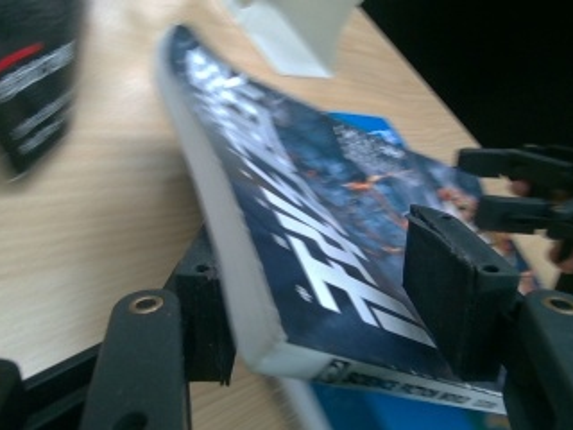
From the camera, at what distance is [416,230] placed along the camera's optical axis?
0.093 meters

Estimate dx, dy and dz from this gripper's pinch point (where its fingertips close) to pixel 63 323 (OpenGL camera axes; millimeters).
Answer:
(-94, -34, -33)

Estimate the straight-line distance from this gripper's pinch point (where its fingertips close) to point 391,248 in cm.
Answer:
8.3

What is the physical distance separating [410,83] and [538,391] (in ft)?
1.838

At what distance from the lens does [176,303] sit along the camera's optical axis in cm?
6.6

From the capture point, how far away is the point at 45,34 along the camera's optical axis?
0.168m

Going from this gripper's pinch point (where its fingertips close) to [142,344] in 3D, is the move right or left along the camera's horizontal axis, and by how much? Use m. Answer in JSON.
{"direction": "left", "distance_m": 0.031}

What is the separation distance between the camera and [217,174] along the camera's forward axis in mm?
123

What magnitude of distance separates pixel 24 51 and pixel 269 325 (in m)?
0.156

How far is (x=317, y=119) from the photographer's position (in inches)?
8.75

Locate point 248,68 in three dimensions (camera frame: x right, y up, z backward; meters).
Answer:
(-0.033, 0.124, -0.330)

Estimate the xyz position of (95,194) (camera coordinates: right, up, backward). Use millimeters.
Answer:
(-91, 10, -185)

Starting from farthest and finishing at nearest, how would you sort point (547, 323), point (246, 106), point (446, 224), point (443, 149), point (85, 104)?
point (443, 149)
point (85, 104)
point (246, 106)
point (446, 224)
point (547, 323)

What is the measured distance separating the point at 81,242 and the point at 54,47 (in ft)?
0.292

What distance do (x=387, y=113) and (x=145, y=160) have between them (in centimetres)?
30.9

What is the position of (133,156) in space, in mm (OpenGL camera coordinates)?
(-83, 32, -211)

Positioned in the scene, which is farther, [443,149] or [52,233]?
[443,149]

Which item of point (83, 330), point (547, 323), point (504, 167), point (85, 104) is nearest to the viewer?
point (547, 323)

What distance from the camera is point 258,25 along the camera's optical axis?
38.8 cm

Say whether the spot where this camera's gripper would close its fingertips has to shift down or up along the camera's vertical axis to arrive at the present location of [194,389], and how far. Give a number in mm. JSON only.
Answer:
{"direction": "down", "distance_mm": 64}

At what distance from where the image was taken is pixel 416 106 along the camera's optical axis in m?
0.508

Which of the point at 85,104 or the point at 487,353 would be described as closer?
the point at 487,353

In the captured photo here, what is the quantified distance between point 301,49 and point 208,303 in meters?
0.391

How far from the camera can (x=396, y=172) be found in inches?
9.52

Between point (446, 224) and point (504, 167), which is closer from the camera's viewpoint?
point (446, 224)

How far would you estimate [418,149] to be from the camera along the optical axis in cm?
43.0
